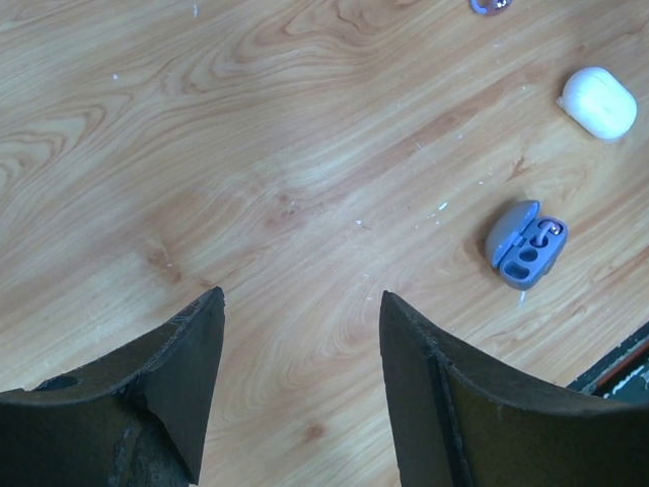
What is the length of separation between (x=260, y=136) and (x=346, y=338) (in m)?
0.16

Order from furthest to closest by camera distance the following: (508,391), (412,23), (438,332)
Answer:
(412,23) > (438,332) > (508,391)

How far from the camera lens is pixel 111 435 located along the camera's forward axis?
0.06 m

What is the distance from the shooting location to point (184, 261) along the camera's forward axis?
28.5 cm

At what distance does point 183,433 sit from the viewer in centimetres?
9.6

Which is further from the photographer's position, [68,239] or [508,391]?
[68,239]

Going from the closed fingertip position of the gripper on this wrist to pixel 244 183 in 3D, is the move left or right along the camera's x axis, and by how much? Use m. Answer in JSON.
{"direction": "left", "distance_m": 0.045}

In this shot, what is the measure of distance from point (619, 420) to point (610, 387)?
0.47 metres

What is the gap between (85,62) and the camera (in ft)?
0.83

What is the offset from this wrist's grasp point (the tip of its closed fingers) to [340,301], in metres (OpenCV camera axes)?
(0.019, 0.024, 0.176)

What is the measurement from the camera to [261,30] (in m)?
0.28

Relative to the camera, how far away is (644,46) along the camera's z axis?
387 mm

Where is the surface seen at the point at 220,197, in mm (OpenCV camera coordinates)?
(-69, -31, 288)

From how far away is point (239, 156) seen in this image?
28.9cm

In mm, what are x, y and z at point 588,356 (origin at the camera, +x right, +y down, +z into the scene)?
(243, 104, 411)

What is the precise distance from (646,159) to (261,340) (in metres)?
0.38

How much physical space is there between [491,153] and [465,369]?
0.30 metres

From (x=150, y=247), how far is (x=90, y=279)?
0.136 feet

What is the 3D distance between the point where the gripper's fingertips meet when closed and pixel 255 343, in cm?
17.2

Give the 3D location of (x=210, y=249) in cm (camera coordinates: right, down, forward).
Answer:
(-7.6, 0.4, 29.0)

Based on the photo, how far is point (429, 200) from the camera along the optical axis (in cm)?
33.8

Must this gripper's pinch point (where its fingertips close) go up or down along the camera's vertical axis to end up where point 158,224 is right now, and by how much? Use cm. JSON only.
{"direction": "up", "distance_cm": 3.1}

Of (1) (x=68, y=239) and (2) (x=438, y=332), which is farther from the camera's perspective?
(1) (x=68, y=239)

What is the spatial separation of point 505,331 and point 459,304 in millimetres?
53

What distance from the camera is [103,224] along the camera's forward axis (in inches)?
10.52

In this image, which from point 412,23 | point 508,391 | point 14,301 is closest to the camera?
point 508,391

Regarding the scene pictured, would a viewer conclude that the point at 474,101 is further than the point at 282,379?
Yes
